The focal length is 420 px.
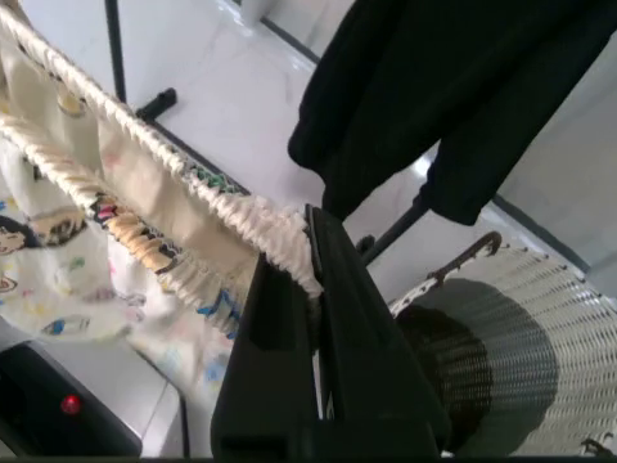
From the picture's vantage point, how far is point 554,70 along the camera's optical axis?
337 millimetres

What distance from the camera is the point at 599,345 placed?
0.783 m

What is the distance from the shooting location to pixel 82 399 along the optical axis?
0.608 meters

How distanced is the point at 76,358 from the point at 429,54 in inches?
25.80

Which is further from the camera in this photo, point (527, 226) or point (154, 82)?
point (527, 226)

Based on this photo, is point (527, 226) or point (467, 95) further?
point (527, 226)

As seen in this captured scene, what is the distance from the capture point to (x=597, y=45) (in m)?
0.323

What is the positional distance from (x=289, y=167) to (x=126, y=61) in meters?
0.600

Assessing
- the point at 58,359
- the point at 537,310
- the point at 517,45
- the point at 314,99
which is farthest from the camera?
the point at 537,310

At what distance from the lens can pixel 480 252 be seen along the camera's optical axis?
2.275 ft

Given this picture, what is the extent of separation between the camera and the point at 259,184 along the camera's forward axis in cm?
117.0

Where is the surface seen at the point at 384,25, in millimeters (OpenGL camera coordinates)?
(99, 271, -558)

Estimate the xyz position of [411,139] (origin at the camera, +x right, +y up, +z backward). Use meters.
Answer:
(0.117, 0.105, -0.492)

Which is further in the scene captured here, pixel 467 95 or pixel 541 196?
pixel 541 196

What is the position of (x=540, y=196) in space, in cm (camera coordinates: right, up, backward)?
(68.8, 10.5, -131.1)

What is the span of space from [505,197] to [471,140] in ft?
3.578

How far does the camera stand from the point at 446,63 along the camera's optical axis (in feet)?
1.403

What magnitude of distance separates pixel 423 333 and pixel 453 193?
0.711 meters

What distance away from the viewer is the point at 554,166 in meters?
1.228

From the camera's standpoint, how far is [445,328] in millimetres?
1001

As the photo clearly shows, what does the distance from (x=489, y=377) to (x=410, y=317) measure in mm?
209

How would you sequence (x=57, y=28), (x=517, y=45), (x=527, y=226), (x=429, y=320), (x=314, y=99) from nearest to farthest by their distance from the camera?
1. (x=517, y=45)
2. (x=314, y=99)
3. (x=429, y=320)
4. (x=57, y=28)
5. (x=527, y=226)

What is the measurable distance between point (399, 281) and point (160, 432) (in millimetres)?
750
